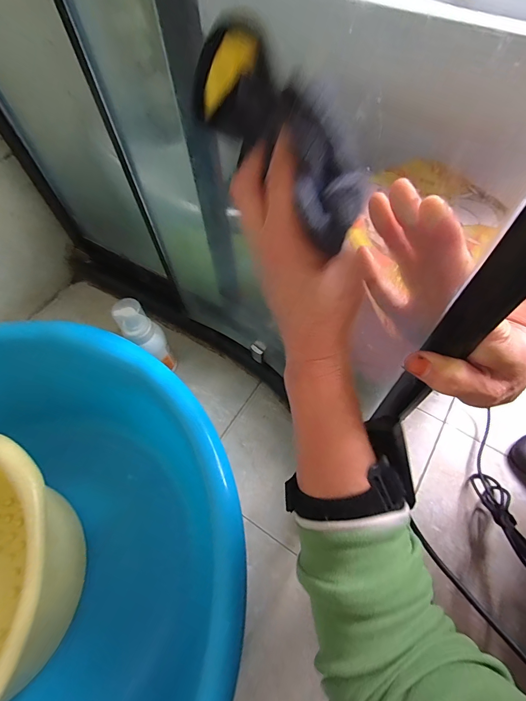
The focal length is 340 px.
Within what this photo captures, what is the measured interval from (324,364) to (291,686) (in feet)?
1.45

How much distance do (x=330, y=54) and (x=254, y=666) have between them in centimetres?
82.1

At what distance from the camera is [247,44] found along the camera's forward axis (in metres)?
0.20

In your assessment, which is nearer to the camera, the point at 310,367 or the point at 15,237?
the point at 310,367

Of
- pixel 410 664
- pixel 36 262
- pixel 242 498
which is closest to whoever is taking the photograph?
pixel 410 664

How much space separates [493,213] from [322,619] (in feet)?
1.72

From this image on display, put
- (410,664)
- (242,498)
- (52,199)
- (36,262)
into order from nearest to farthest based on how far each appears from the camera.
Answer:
(410,664) → (242,498) → (52,199) → (36,262)

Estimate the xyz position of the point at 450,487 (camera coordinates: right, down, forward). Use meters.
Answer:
(0.288, 0.211, 0.524)

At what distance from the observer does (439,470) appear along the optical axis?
535 millimetres

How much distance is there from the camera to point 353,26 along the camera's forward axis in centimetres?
45.2

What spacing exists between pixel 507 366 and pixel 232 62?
246mm

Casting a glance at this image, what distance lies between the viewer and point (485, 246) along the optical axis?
0.44m

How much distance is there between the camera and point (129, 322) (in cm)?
51.0

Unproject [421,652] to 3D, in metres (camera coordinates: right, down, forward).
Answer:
(0.089, 0.170, 0.191)

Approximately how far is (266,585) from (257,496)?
0.368 feet

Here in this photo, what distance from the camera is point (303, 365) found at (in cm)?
22.2

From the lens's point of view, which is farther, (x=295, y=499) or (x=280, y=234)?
(x=295, y=499)

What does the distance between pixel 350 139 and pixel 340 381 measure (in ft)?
1.64

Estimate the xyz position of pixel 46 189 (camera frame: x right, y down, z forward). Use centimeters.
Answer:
(-37.0, -27.5, 58.3)

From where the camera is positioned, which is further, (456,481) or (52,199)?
(52,199)

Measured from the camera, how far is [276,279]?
0.21m

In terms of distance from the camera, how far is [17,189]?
1.889 ft

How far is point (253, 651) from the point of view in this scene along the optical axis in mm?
426
